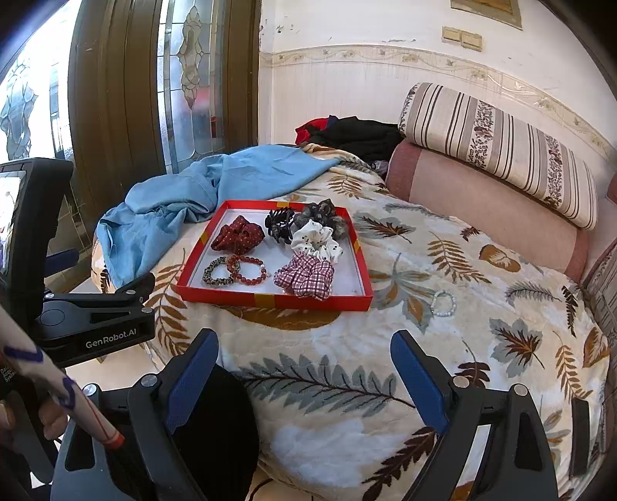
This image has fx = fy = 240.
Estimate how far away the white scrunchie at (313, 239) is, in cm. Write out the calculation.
Actual span: about 7.5 cm
Edges: (294, 232), (340, 248)
Span in the image = sqrt((340 - 294)^2 + (248 - 232)^2) = 49 px
Depth = focal length * actual span / span in the image = 240 * 7.5 / 49 = 36.7 cm
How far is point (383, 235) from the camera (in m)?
0.478
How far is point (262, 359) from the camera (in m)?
0.255
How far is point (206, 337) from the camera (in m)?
0.102
